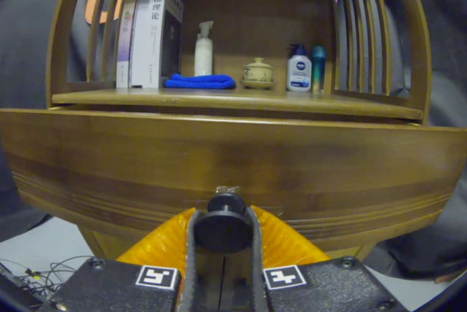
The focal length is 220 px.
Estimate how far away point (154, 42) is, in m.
0.39
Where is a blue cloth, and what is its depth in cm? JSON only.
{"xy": [210, 80], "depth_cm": 42.6}
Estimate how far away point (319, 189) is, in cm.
14.0
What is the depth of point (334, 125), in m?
0.13
